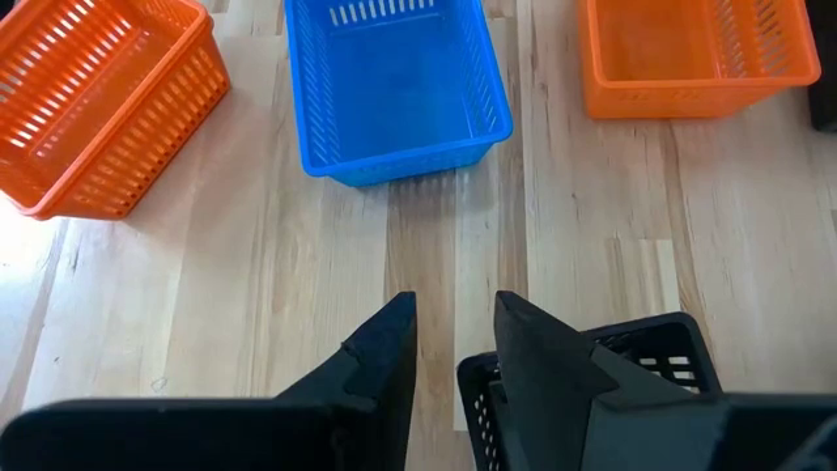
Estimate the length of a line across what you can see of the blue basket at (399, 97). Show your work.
Physical size ≈ 11.3 cm
Opposite edges: (295, 96), (498, 75)
Size in the image = √((498 − 295)² + (96 − 75)²) = 204 px
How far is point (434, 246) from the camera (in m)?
0.271
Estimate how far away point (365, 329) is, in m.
0.081
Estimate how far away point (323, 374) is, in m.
0.063
